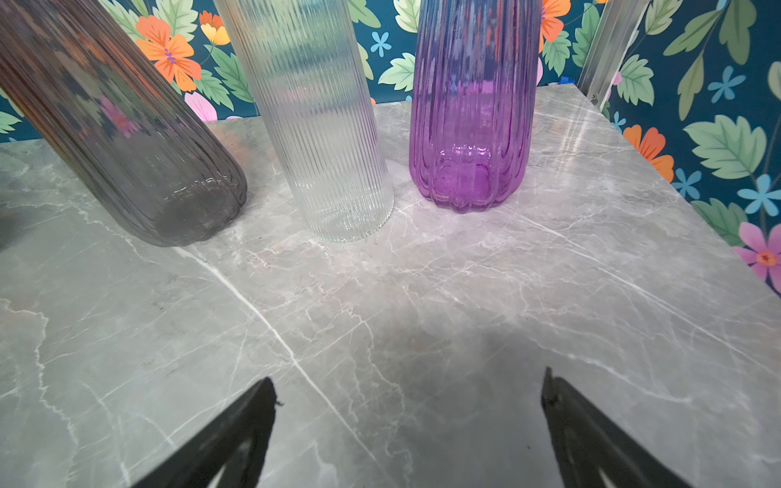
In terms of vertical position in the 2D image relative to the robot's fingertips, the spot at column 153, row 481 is further down.
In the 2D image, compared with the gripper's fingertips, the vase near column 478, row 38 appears higher.
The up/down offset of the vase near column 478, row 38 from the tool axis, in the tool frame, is 11.2 centimetres up.
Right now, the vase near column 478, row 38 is 17.5 centimetres from the gripper tips.
